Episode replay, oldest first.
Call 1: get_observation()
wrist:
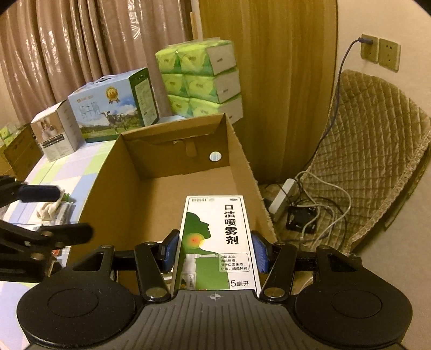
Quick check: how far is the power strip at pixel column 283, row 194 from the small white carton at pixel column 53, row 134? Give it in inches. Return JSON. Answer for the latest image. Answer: {"answer_in": 34.5}
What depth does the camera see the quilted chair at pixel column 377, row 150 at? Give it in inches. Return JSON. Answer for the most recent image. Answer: {"answer_in": 17.0}
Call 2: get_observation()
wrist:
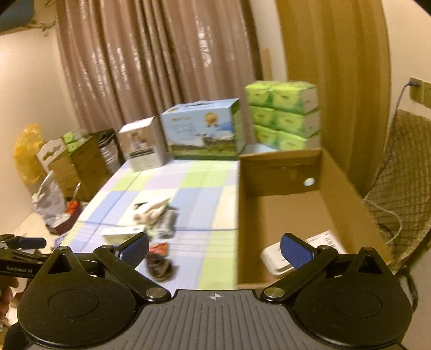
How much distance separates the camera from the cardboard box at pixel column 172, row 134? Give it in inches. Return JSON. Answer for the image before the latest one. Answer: {"answer_in": 14.9}
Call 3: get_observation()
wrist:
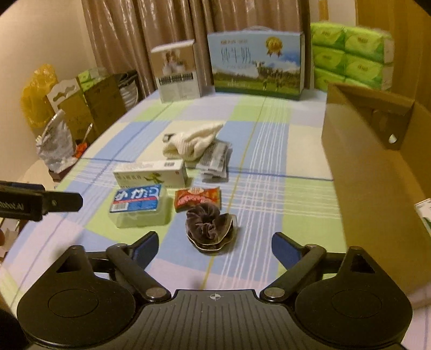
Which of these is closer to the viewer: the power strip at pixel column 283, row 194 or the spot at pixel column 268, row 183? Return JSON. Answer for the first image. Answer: {"answer": "power strip at pixel column 283, row 194"}
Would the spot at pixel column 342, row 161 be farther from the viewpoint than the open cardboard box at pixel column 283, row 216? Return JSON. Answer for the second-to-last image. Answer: {"answer": true}
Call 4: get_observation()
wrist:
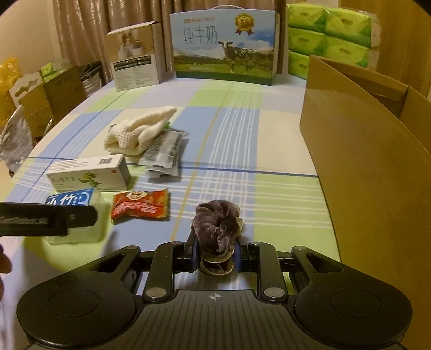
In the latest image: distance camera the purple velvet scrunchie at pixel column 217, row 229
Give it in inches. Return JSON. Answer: {"answer_in": 4.9}
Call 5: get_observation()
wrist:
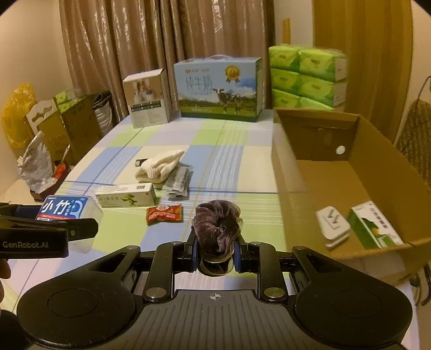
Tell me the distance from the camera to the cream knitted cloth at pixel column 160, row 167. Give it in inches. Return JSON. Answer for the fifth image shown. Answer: {"answer_in": 16.0}
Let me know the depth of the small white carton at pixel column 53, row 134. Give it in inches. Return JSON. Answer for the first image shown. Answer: {"answer_in": 21.1}
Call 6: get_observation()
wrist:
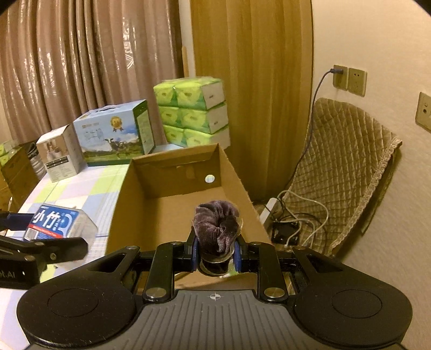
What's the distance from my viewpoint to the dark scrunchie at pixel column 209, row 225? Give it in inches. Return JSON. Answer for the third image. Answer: {"answer_in": 8.7}
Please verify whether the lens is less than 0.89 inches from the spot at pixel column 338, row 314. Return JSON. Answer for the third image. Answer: {"answer": false}
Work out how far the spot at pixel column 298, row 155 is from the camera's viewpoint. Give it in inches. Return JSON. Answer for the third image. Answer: {"answer_in": 13.6}
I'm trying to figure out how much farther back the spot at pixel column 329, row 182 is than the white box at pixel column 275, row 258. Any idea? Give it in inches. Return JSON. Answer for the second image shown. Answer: {"answer_in": 3.2}
